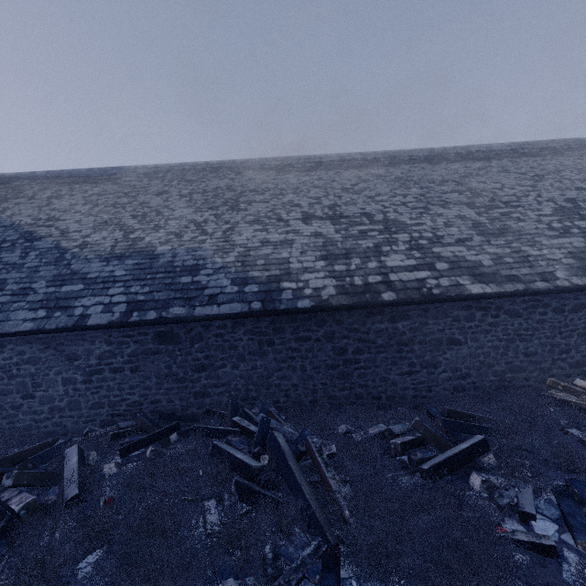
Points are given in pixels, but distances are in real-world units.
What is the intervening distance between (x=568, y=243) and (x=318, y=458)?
30.0ft

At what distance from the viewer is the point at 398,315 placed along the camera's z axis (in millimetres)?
7191

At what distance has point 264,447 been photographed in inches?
214

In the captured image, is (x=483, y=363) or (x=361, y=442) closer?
(x=361, y=442)

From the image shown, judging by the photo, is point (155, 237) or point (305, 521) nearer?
point (305, 521)

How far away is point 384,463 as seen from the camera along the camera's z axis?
4.97 m

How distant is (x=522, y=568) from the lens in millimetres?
3270

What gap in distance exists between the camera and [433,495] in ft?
13.8

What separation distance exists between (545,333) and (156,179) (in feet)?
46.9

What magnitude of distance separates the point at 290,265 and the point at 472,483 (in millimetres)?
5803

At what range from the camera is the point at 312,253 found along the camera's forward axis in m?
8.32

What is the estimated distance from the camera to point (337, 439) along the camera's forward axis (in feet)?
18.0

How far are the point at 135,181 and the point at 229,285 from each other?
26.3 ft

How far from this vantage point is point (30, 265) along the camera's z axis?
8.34 meters

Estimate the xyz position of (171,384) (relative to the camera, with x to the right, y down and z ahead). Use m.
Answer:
(-2.93, 2.20, 7.08)

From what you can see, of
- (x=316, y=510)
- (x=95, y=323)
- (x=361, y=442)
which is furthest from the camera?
(x=95, y=323)

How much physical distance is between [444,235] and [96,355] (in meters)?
9.94

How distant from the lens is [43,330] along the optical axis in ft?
22.1

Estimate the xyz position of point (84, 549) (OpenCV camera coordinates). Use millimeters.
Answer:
(-2766, 3410, 3891)

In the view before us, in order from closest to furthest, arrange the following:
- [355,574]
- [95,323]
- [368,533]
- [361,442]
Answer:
[355,574] → [368,533] → [361,442] → [95,323]

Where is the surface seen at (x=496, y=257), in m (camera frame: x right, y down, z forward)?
(5.54, -0.96, 7.96)

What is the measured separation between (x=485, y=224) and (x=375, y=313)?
206 inches

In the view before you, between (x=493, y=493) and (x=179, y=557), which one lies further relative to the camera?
(x=493, y=493)
